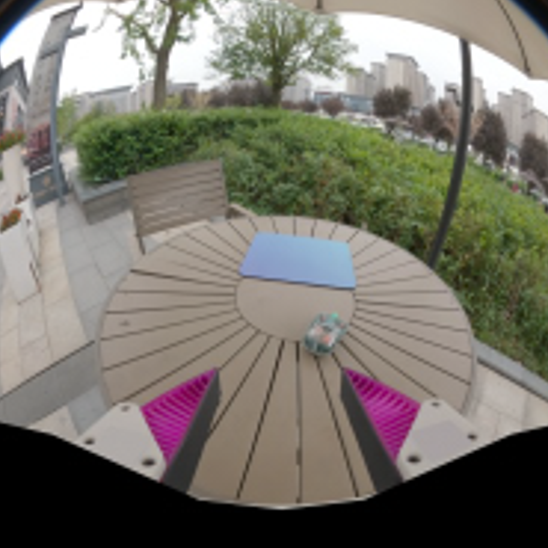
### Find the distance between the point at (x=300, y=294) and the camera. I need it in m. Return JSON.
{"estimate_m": 0.53}

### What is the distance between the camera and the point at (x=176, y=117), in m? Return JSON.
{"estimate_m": 2.94}

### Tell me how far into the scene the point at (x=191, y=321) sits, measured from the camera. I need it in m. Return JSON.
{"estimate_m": 0.45}

